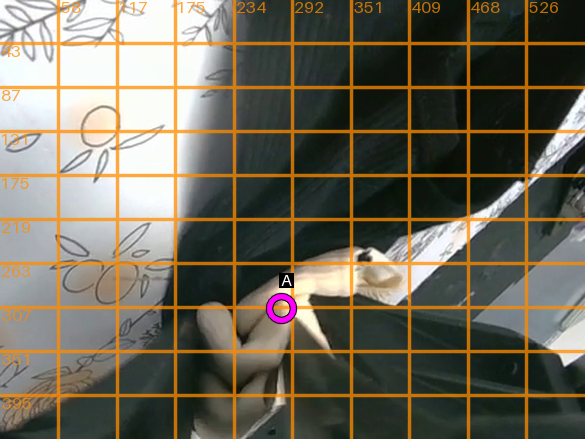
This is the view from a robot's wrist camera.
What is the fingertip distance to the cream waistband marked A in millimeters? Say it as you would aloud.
eighteen millimetres

